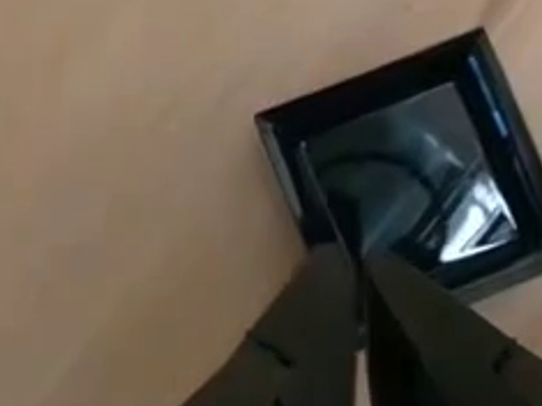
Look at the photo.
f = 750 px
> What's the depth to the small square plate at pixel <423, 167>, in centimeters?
Maybe 19 centimeters.
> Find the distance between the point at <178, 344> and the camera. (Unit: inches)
Roughly 8 inches.
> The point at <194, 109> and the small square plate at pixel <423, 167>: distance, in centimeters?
It's about 6 centimeters.
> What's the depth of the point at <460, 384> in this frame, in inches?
Maybe 3 inches.
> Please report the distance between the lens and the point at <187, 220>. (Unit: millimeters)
It's about 198 millimeters away.
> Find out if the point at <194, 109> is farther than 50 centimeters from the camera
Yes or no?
No
